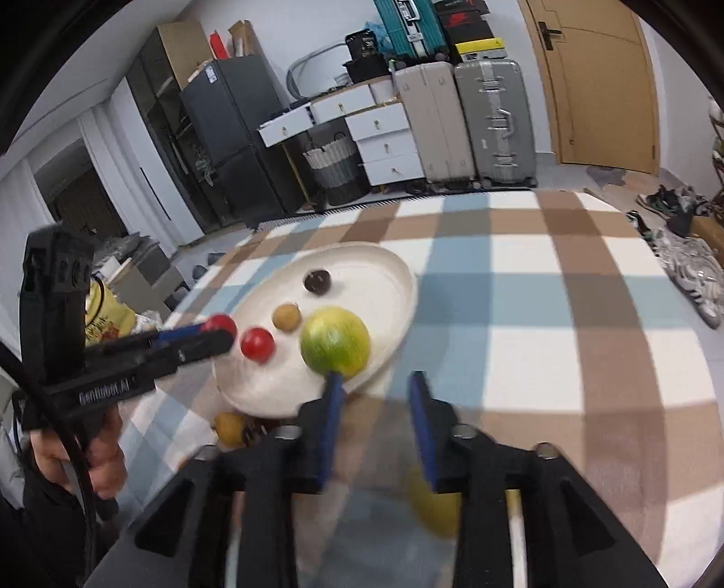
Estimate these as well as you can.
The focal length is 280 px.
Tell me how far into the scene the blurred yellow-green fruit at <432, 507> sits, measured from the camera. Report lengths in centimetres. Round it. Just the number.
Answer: 13
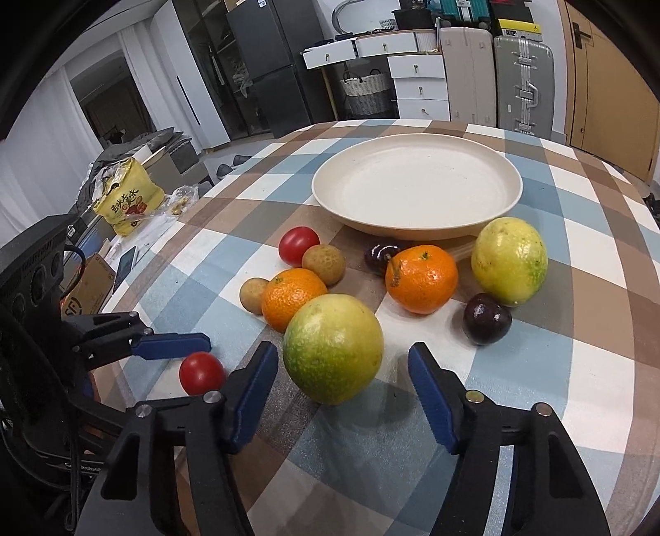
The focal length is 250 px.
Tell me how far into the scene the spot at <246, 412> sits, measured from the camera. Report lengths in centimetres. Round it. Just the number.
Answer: 7
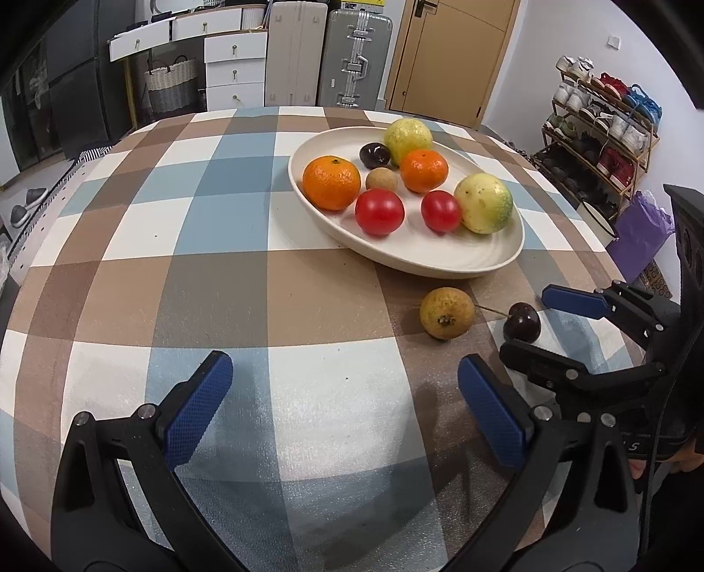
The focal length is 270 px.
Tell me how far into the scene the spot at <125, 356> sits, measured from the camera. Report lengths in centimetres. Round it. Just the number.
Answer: 12
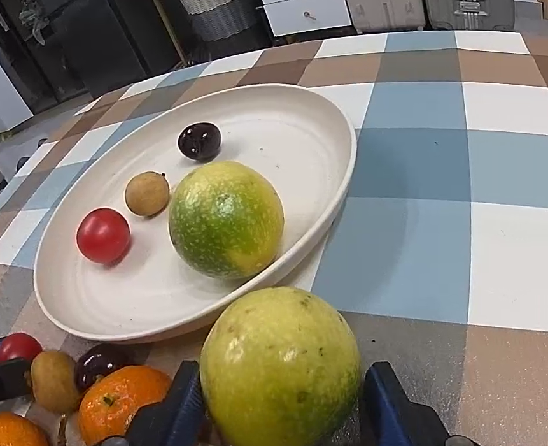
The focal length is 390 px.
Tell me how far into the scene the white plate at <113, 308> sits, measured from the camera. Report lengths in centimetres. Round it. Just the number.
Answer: 21
